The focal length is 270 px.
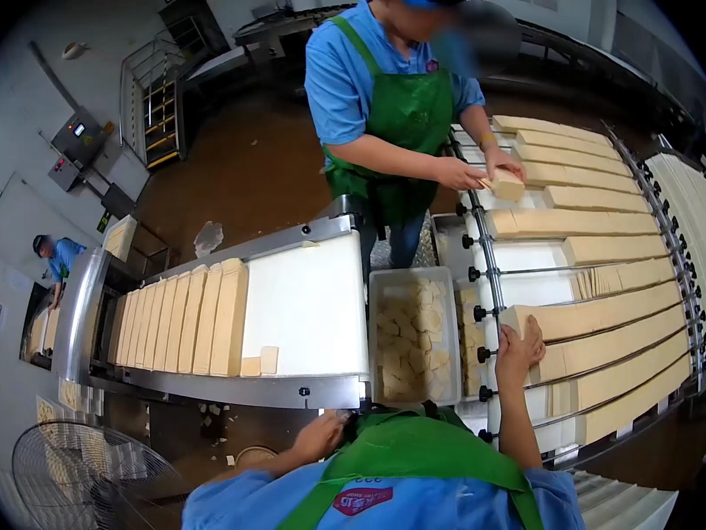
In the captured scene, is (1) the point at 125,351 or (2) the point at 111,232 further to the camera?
(2) the point at 111,232

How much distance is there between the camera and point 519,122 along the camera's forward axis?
2.566ft

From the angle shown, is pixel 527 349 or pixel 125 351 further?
pixel 125 351

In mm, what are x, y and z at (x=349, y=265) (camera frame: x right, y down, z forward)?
(-10, 0, 760)

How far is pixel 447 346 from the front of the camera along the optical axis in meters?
1.228

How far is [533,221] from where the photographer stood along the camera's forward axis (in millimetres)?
608

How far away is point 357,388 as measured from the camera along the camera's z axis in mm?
591

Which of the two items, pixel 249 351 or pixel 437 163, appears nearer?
pixel 437 163

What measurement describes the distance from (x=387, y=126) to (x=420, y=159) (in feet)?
0.369

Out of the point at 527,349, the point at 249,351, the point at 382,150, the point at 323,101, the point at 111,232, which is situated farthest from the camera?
the point at 111,232

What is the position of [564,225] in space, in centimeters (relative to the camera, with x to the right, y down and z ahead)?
(60.1, -11.9, 59.1)

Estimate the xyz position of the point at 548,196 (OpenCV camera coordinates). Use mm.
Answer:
(601, -217, 656)

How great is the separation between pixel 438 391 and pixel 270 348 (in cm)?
86.4

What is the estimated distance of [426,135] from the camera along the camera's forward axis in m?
0.650

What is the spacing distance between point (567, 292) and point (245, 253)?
1.011 m

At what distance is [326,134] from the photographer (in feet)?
1.874

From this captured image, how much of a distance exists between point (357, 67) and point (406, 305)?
1.080 metres

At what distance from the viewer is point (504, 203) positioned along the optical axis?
2.237 feet

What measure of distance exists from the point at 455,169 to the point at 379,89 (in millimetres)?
255

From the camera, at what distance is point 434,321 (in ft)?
4.283

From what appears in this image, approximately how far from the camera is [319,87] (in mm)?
507

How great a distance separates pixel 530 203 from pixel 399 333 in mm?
861

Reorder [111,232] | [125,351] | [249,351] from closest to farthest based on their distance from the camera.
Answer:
[249,351], [125,351], [111,232]
